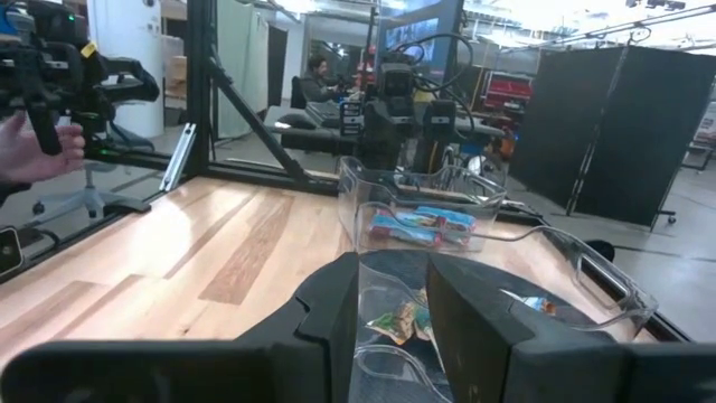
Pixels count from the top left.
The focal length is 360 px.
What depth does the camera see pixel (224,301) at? The camera is separated from pixel (224,301) by 15.3 inches.
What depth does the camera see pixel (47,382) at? The camera is separated from pixel (47,382) by 1.4 inches.
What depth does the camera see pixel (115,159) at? The camera is separated from pixel (115,159) by 29.8 inches.
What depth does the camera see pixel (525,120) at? The camera is separated from pixel (525,120) by 191.8 inches.
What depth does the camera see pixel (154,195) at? The camera is separated from pixel (154,195) by 25.0 inches.
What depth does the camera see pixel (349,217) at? The camera is separated from pixel (349,217) by 23.8 inches.
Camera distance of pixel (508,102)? The range from the camera to pixel (508,102) is 193.4 inches.
